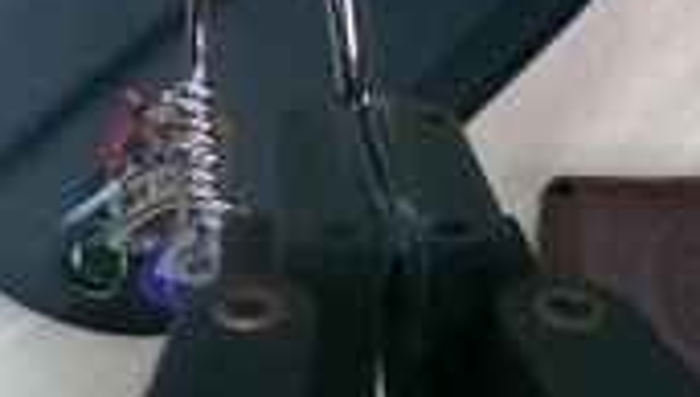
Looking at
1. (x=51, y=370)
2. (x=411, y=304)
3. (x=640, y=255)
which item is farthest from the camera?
(x=640, y=255)

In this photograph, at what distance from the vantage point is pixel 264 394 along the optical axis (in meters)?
0.063

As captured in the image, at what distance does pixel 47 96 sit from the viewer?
27.8 cm

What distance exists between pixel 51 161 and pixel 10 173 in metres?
0.013

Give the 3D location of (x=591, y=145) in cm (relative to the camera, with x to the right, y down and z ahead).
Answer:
(9.5, -2.2, 36.1)

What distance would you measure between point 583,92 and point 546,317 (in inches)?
11.94

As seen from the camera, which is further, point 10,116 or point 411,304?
point 10,116

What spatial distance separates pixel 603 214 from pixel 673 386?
0.269 metres

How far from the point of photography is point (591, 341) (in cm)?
7.1

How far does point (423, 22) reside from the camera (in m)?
0.335

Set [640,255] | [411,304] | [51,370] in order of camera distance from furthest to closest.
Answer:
[640,255] > [51,370] > [411,304]

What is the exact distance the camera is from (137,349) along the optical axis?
284 mm

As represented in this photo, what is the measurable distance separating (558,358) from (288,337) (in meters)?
0.020

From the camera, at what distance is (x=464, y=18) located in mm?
342

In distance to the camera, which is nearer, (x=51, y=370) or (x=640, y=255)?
(x=51, y=370)

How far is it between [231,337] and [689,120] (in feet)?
1.149

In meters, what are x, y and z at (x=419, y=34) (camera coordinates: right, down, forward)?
(0.026, -0.062, 0.334)

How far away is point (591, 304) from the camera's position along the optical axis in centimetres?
7.6

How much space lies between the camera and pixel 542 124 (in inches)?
13.89

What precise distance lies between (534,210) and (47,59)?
188 mm

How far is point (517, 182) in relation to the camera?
0.345 meters

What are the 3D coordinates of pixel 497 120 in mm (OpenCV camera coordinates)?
(56, -30, 345)
